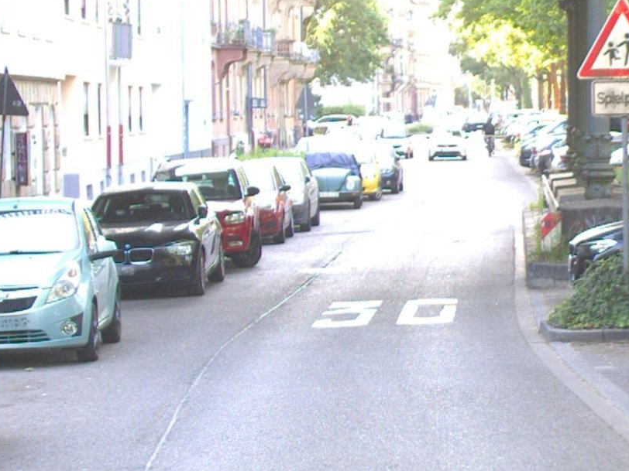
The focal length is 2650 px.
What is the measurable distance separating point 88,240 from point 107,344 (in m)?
1.70

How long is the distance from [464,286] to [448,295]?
1.36 metres

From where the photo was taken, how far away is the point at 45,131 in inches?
2013

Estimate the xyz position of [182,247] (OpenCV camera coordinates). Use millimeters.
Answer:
(-1683, 149, 33987)

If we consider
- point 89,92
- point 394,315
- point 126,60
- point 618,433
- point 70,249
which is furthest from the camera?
point 126,60

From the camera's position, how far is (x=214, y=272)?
111 ft

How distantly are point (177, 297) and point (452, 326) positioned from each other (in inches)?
293

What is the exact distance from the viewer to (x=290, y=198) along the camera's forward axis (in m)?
47.4

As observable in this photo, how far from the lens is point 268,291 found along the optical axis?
3386 centimetres

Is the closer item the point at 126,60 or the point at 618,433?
the point at 618,433

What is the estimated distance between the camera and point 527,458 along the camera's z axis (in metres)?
14.9

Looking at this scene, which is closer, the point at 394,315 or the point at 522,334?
the point at 522,334

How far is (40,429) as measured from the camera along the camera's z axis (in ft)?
58.8

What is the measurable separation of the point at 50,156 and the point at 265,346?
2692cm

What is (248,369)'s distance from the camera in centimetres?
2220

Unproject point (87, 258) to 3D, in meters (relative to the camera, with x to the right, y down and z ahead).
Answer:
(-2.07, 0.21, 24.50)

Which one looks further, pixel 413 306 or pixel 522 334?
pixel 413 306

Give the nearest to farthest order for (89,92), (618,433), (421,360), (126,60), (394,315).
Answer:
1. (618,433)
2. (421,360)
3. (394,315)
4. (89,92)
5. (126,60)

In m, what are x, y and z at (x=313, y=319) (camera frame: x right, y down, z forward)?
(-0.01, 0.89, 28.35)

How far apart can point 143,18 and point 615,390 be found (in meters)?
50.9

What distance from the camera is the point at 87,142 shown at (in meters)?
61.9

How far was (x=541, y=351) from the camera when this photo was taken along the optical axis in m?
22.8

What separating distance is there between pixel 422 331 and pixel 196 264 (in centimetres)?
825
